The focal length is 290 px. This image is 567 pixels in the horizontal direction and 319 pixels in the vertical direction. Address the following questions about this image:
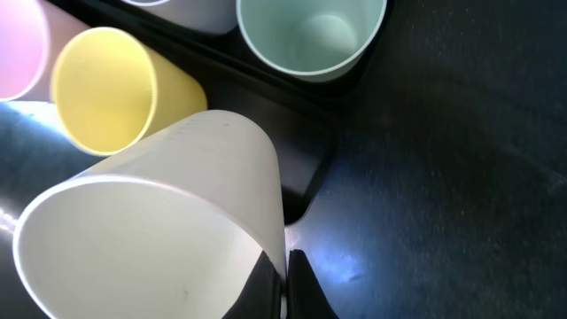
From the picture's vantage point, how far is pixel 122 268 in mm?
114

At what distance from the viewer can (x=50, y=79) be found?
0.189 metres

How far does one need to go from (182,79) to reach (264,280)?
15.9 centimetres

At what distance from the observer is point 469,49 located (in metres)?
0.195

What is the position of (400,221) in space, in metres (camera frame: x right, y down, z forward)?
(0.087, 0.043, 0.213)

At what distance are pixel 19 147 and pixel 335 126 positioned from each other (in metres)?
0.303

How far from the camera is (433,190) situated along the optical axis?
0.681ft

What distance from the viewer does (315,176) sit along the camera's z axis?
0.732 ft

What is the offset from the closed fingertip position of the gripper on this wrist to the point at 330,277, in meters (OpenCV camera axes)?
(0.038, 0.055, 0.128)

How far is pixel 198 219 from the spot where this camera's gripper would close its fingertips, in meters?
0.053

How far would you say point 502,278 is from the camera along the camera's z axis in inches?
8.01

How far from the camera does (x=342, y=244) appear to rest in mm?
222

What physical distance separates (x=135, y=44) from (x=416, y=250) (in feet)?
0.754

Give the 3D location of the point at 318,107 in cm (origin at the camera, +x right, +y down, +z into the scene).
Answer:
(2.7, -4.1, 21.9)

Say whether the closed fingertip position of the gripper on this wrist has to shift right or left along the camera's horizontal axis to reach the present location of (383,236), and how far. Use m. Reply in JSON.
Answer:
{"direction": "right", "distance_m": 0.075}

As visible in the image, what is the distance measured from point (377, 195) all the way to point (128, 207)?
0.542 ft

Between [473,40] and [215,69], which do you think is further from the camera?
[215,69]

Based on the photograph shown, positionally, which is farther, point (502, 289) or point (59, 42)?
point (502, 289)

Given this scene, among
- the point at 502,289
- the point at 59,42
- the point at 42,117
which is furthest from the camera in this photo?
the point at 42,117

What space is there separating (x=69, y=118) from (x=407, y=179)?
0.736 ft

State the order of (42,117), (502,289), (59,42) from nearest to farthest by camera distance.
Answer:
(59,42), (502,289), (42,117)

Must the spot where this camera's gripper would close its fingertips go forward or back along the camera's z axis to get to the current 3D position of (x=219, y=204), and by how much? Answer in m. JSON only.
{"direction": "back", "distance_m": 0.021}

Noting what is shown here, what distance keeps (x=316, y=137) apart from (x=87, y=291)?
6.52 inches

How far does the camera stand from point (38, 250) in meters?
0.092

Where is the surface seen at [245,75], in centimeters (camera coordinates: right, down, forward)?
(-2.8, -6.8, 22.8)

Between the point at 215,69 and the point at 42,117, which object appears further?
the point at 42,117

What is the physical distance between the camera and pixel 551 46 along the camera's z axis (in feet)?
0.610
